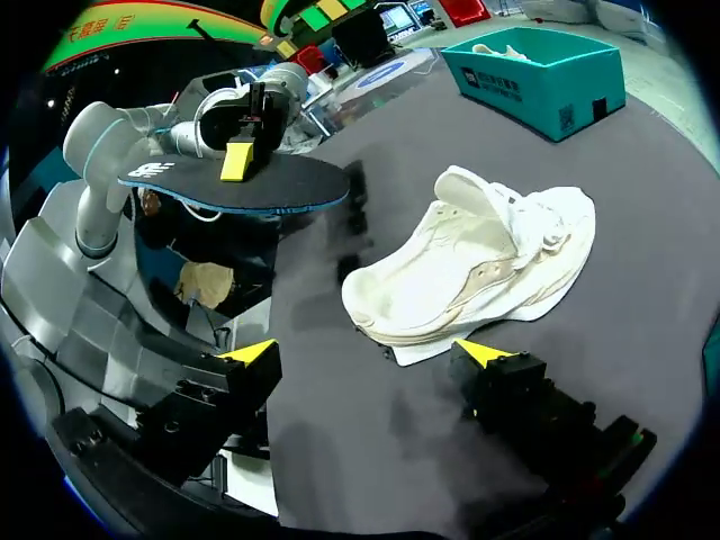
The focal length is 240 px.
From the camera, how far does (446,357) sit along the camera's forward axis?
0.231 meters

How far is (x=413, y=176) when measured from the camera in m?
0.424

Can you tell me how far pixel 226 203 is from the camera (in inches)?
6.24

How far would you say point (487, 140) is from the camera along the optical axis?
36.3 cm

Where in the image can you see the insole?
(242, 190)

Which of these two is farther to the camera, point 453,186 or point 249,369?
point 453,186

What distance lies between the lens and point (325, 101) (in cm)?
466.5

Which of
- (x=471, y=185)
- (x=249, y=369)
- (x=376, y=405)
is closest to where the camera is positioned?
(x=249, y=369)

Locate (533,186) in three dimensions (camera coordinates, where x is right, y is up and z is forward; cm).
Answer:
(24.0, 10.3, 26.6)

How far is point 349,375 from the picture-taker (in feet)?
0.926

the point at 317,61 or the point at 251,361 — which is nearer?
the point at 251,361

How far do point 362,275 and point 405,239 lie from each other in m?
0.158

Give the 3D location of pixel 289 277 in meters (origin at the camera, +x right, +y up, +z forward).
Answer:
(-0.153, -0.038, 0.470)

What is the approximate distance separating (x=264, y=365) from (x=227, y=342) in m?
1.042

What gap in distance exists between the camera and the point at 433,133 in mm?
467

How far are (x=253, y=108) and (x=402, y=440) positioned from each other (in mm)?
396

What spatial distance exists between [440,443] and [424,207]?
32.8 cm

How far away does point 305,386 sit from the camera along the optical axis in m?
0.307

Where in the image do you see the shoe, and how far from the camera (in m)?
(484, 264), 0.149 m
